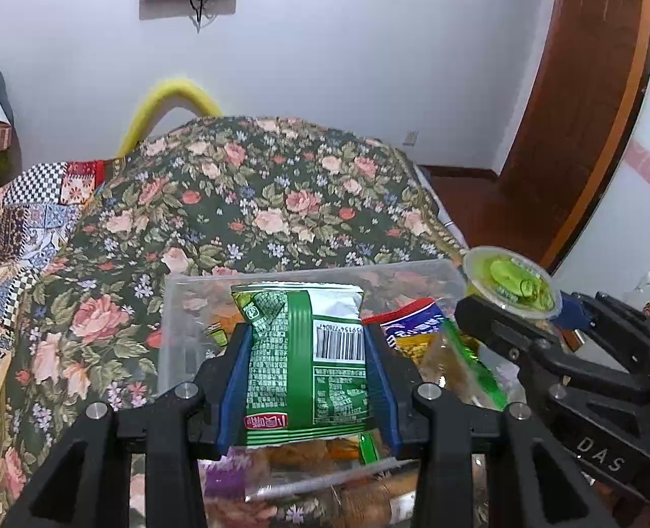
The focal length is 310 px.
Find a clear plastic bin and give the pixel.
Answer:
(177, 310)

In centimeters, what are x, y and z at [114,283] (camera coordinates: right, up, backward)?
(-22.4, -2.3, -28.0)

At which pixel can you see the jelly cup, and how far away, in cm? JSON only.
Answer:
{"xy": [513, 282], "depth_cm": 13.1}

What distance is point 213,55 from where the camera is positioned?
3.469 feet

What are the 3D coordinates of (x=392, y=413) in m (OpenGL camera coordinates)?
(0.018, -0.039, -0.074)

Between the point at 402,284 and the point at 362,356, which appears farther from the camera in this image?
the point at 402,284

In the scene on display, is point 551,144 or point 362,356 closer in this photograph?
point 362,356

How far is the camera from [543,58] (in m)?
1.333

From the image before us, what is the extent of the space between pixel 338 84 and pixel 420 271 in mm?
1379

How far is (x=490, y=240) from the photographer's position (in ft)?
5.120

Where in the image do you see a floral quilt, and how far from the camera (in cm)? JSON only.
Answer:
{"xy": [258, 198], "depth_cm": 50.3}

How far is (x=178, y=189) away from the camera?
1.432ft

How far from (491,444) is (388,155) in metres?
0.666

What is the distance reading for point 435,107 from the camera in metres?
1.586

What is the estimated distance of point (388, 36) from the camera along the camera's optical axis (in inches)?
47.64

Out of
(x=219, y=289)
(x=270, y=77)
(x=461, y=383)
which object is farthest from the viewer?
(x=270, y=77)

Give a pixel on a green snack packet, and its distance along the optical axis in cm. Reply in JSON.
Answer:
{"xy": [304, 361], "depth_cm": 10.4}

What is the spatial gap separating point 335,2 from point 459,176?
4.791ft

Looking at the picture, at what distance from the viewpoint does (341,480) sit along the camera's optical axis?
139 mm

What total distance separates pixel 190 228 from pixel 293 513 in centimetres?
37.5

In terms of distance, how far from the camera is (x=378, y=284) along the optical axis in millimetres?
274
